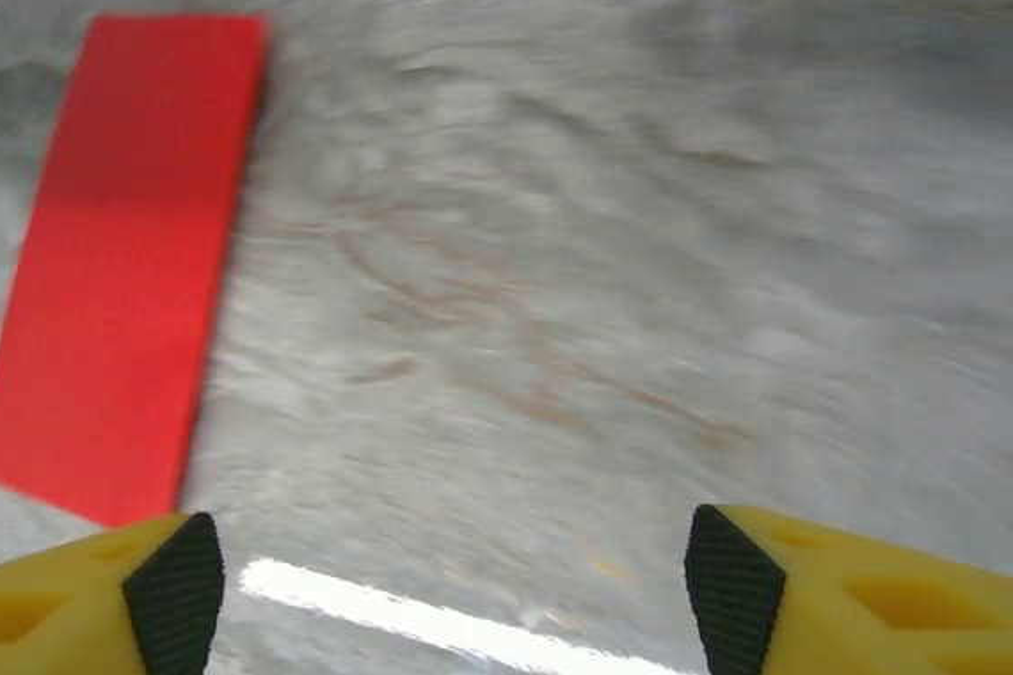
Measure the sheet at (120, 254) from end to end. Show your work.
True size: about 19.1 cm
Endpoints: (70, 511), (167, 16)
Size in pixels = sqrt((167 - 70)^2 + (511 - 16)^2) = 504 px
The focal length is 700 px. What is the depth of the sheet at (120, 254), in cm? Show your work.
Depth = focal length * true size / size in pixels = 700 * 19.1 / 504 = 26.5 cm
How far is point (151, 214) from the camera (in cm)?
26.1
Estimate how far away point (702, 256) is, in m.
0.20
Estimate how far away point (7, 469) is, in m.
0.27
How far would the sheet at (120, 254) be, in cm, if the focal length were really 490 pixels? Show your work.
Depth = focal length * true size / size in pixels = 490 * 19.1 / 504 = 18.6 cm
